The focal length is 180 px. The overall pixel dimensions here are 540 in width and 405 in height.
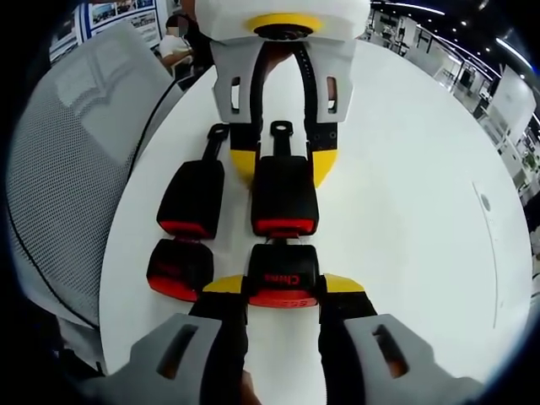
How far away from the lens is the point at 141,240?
0.146 meters

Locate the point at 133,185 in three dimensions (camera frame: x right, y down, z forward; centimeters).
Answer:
(-18.8, -2.2, 18.1)

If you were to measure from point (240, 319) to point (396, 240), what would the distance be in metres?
0.163

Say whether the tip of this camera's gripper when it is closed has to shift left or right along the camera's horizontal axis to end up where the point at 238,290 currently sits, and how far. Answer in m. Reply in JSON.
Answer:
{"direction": "left", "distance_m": 0.025}

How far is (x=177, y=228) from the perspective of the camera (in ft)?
0.423

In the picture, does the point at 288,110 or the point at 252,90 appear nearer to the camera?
the point at 252,90

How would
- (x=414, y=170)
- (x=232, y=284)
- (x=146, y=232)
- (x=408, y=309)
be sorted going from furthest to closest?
(x=414, y=170), (x=146, y=232), (x=408, y=309), (x=232, y=284)

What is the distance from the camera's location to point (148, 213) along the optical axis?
0.161m

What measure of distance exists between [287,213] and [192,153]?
15.2cm

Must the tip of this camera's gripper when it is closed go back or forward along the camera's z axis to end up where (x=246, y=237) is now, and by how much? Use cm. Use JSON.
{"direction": "forward", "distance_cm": 2.7}

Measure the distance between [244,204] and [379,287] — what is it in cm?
15.0

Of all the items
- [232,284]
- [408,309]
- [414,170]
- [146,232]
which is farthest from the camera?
[414,170]

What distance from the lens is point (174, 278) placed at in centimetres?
10.3

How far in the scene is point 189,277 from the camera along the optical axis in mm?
105

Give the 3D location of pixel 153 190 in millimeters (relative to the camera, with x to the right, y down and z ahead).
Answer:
(-145, -14, 177)

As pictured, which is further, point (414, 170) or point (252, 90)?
point (414, 170)

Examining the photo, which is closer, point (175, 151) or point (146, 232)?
point (146, 232)

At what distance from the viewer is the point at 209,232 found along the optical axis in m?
0.136

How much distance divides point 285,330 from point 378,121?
1.057 feet

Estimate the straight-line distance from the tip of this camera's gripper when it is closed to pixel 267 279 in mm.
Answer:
19

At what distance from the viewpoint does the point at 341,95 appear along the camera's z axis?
11.0 cm

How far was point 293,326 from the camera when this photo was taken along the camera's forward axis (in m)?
0.115

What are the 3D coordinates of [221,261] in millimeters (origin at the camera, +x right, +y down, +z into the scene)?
(-46, 51, 141)

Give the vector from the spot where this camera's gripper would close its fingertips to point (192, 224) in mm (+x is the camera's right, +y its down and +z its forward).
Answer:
(-68, -44, 1)

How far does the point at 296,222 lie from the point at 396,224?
118 millimetres

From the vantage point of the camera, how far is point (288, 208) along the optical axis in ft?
0.443

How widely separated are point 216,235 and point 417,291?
0.208m
